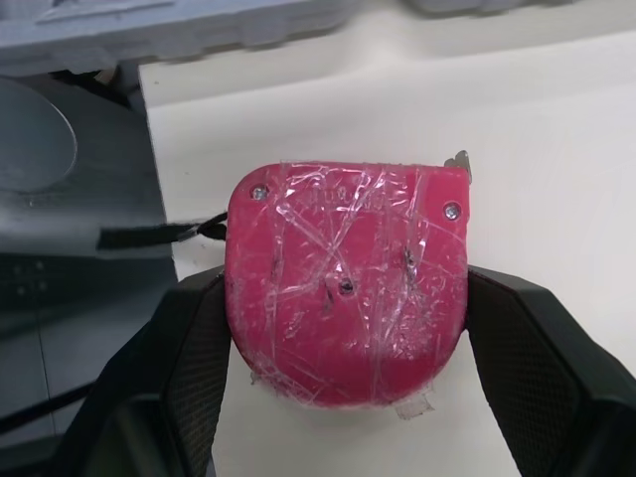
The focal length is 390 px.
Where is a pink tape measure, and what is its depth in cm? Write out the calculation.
Pixel: (348, 267)
Edges: (343, 406), (349, 163)
Size in pixels = √((349 - 343)² + (406 - 163)²) = 243 px
True size ≈ 5.4 cm
Depth = focal length · true size / size in pixels = 390 · 5.4 / 243 = 8.7 cm
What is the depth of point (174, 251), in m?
0.112
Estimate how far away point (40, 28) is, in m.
0.098
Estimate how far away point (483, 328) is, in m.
0.086
